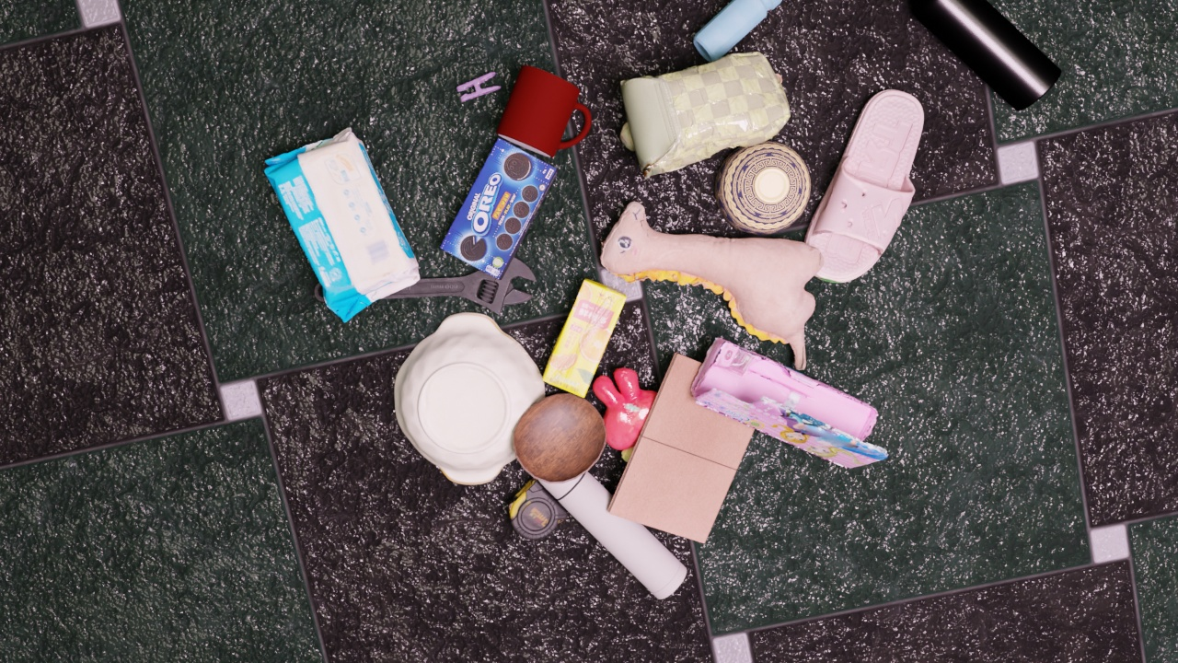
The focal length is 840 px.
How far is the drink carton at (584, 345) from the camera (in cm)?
102.8
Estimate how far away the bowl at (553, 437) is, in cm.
101.8
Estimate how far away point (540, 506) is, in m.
1.040
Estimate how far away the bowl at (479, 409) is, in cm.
103.1
